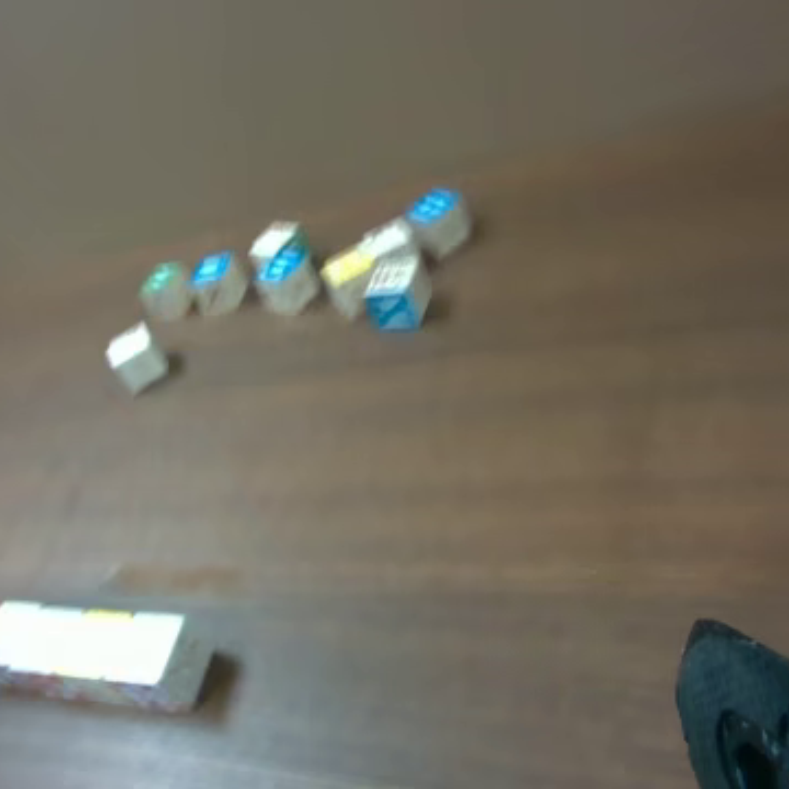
If tape were laid horizontally from the left edge of the picture, which would it reach only using more tape, the tree cube located at 399,286 or the white picture cube located at 136,360?
the tree cube

In a copy of this image mirrored top-to-bottom, is the baseball cube located at 288,283 to the left or right of the white picture cube located at 136,360?
right

